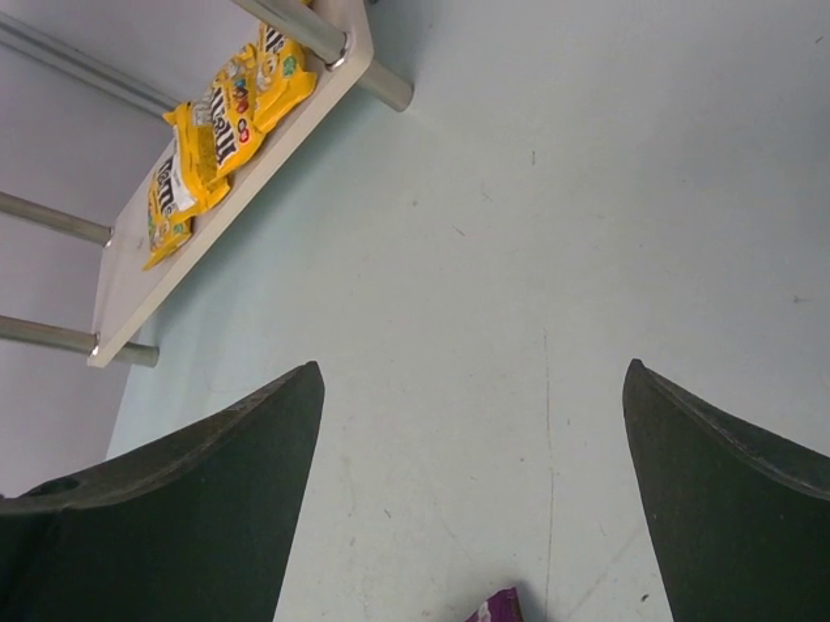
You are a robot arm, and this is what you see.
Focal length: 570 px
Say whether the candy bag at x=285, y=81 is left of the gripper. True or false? true
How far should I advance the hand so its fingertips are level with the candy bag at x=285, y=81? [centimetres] 30.6 centimetres
